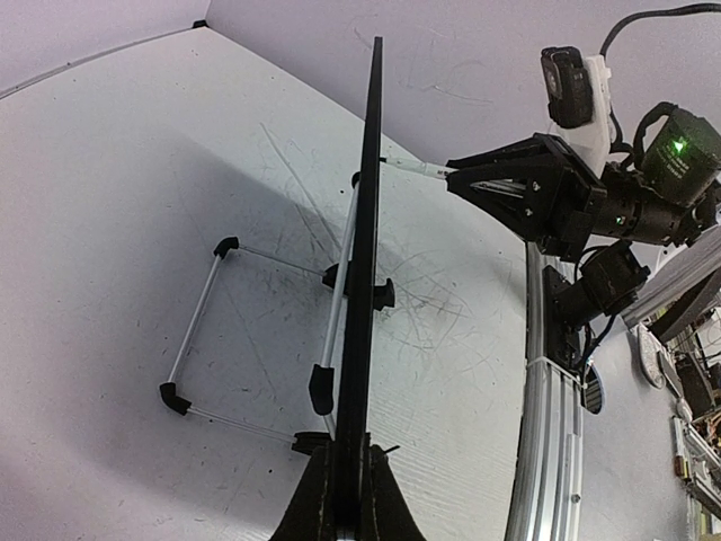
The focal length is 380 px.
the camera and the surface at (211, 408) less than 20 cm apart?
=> No.
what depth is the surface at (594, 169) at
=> Approx. 23.2 cm.
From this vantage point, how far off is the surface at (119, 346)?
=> Approx. 23.7 cm.
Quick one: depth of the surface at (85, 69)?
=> Approx. 37.4 cm.
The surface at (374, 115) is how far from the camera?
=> Approx. 15.6 cm.
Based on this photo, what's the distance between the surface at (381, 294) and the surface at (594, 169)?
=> Approx. 22.2 cm.
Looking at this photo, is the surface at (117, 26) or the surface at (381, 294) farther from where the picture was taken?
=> The surface at (117, 26).
